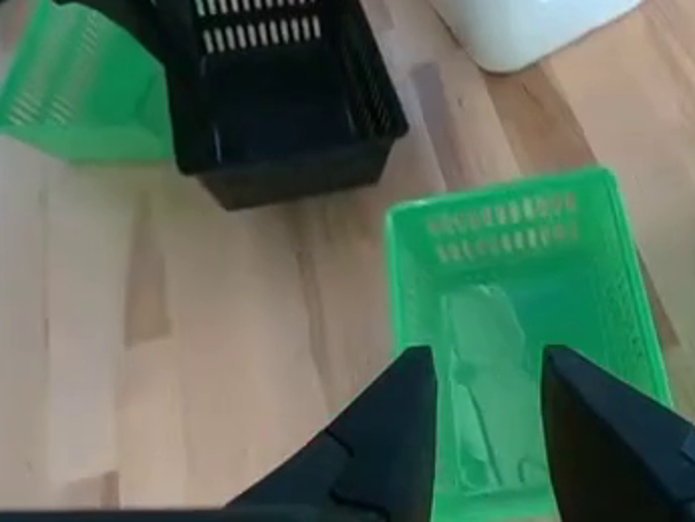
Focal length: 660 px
Camera-to-surface at [5, 138] range, in millimeters? Roughly is fine. Digits only.

518

What depth does the camera see the surface at [420, 385] at, in millimeters? Roughly is fine. Digits only.

86

Find the distance between the surface at [460, 164] and the camera. (in millimeters) Roughly is fine. Digits only.

391

How much distance lies between the surface at [504, 3] and the surface at [333, 246], point to point, in millimeters? Roughly is fine. Digits only.

168

